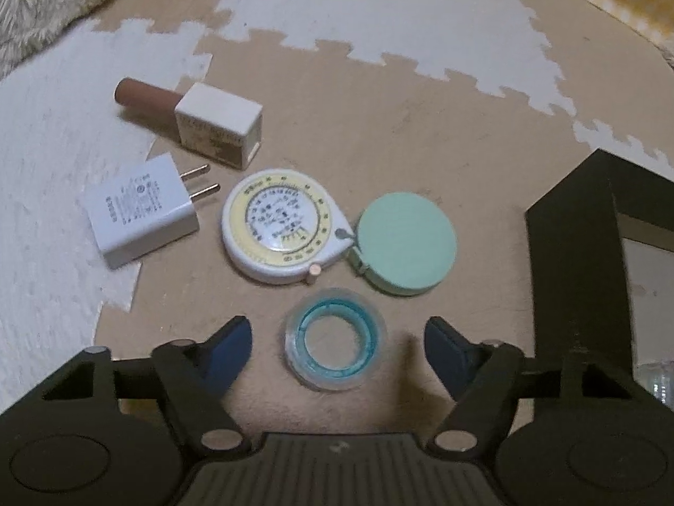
[request] If the arm is centered on the round measure and needs to be centered on the mint disc, does it move right or left in the camera view?
A. left B. right
[reply] B
[request] Turn the image a quarter turn anticlockwise: which of the mint disc or the brown tube is then nearer the left-hand edge?
A. the brown tube B. the mint disc
[reply] A
[request] If the screen darkens row by row starting at the top, which of the mint disc or the brown tube goes dark first?
A. the brown tube B. the mint disc
[reply] A
[request] If the mint disc got shoved away from the brown tube, would it move to the right from the camera's view?
A. yes B. no
[reply] A
[request] Would a gripper entering from the right border of the photo reach the brown tube sooner than one entering from the left border?
A. no B. yes
[reply] A
